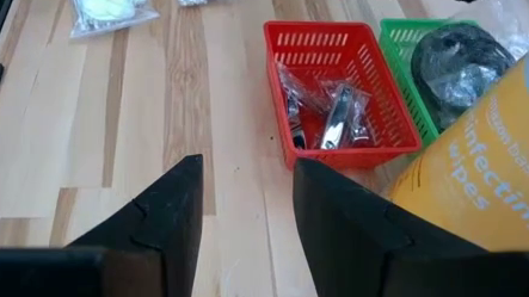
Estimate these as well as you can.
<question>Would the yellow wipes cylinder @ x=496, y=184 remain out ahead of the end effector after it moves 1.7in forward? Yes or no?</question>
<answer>Yes.</answer>
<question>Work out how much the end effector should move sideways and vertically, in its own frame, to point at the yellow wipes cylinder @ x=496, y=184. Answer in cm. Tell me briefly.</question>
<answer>Go 14cm to the right and 6cm down.</answer>
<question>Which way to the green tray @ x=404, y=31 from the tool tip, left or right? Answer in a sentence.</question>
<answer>To reach the green tray @ x=404, y=31, the hand has to go right.</answer>
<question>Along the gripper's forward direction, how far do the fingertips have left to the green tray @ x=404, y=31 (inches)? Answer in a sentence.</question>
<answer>Ignoring sideways offset, the green tray @ x=404, y=31 is ahead of the fingertips along the gripper's pointing direction by 13in.</answer>
